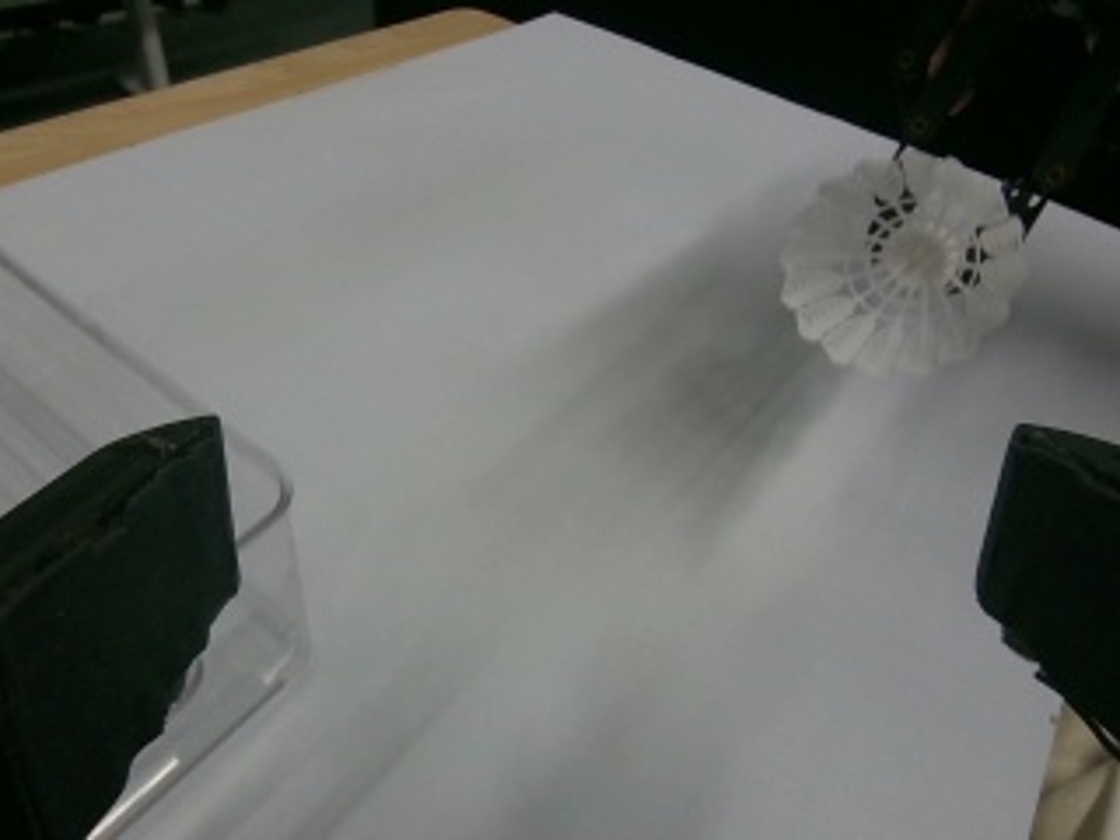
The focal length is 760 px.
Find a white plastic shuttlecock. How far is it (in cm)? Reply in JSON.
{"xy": [904, 260], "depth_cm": 23.5}
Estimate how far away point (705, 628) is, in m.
0.252
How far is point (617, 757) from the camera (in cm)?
21.8
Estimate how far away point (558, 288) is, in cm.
37.6
